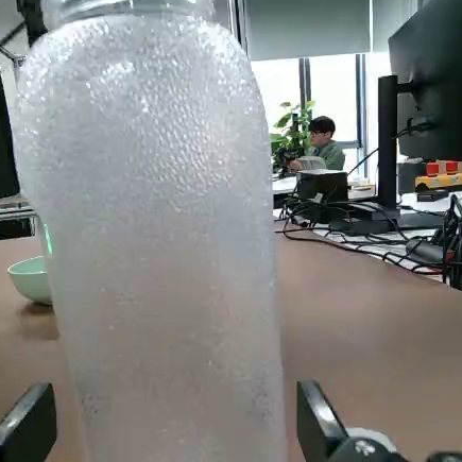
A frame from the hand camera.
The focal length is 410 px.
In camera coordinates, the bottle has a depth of 12 centimetres.
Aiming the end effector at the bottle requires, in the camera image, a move up.
